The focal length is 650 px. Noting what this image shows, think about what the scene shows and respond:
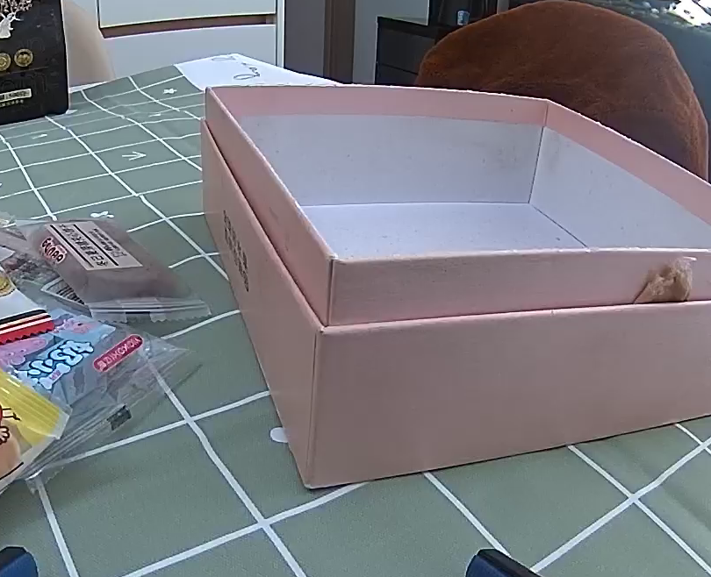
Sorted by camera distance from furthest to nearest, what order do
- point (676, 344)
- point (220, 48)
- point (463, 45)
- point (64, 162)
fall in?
1. point (220, 48)
2. point (463, 45)
3. point (64, 162)
4. point (676, 344)

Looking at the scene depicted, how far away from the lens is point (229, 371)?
21.6cm

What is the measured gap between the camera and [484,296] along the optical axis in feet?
0.545

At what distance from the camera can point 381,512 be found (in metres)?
0.169

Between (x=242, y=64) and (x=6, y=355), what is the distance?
0.548 metres

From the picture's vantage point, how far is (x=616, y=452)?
199 mm

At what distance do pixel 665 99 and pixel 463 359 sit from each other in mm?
827

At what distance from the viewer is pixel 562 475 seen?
187mm

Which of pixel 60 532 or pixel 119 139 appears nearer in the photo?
pixel 60 532

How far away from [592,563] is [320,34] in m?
3.335

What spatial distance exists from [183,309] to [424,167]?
0.182m

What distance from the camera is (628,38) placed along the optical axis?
88.2cm

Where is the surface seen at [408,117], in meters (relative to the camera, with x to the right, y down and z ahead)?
(0.032, -0.098, 0.365)

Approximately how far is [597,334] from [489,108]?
220 mm

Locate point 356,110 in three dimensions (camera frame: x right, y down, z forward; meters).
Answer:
(0.003, -0.099, 0.355)

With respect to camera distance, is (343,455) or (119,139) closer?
(343,455)

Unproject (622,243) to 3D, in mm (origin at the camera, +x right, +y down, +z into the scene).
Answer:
(140, -28, 323)

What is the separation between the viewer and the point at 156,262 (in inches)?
10.97

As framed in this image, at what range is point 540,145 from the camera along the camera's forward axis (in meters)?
0.373

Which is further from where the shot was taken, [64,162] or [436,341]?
[64,162]

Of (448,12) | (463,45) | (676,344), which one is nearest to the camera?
(676,344)

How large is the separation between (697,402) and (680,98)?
763mm

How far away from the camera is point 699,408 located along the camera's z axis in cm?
21.7
